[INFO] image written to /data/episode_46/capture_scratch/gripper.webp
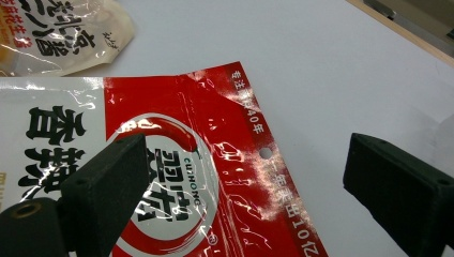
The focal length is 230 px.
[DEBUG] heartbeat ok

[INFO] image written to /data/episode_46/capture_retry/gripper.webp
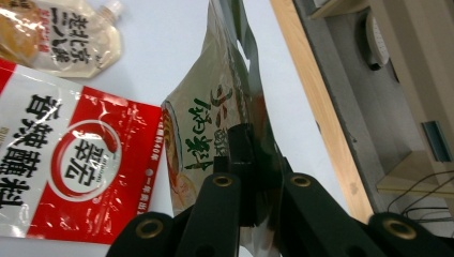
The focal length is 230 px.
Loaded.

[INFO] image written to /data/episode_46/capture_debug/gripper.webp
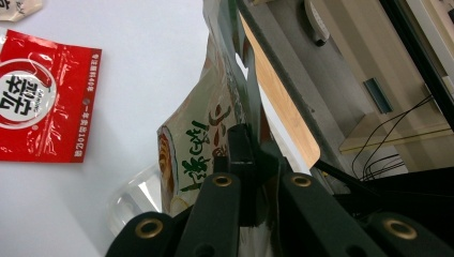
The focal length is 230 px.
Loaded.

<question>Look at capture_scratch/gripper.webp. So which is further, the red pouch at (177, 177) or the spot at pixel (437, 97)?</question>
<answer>the spot at pixel (437, 97)</answer>
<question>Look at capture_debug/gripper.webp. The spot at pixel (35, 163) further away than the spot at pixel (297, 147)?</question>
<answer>no</answer>
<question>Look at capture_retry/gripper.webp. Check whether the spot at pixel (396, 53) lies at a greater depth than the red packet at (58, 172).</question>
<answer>yes</answer>
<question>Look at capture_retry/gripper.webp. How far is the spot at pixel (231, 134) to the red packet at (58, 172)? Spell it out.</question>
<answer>twenty-two centimetres</answer>
